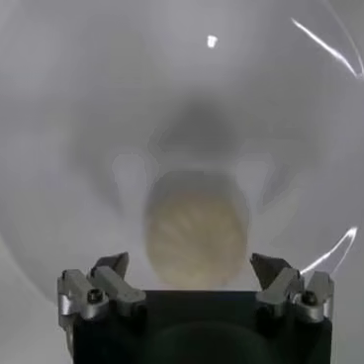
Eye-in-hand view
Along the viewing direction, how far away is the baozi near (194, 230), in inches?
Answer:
10.5 in.
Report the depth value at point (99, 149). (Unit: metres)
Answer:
0.259 m.
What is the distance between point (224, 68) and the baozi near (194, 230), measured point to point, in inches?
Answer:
5.4 in.
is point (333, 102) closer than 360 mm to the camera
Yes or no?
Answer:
Yes.
